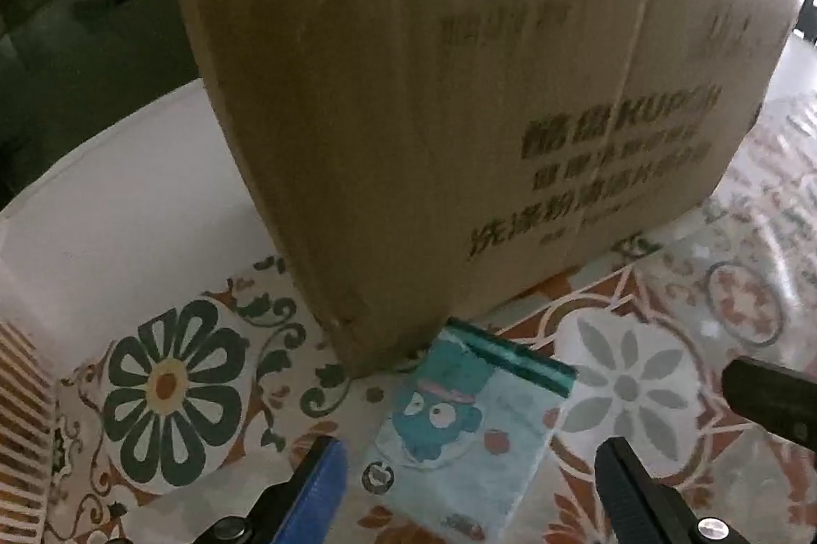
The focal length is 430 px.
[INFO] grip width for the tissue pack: 5.3 centimetres
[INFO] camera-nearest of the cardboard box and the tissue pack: the cardboard box
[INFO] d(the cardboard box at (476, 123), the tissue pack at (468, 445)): 9.4 centimetres
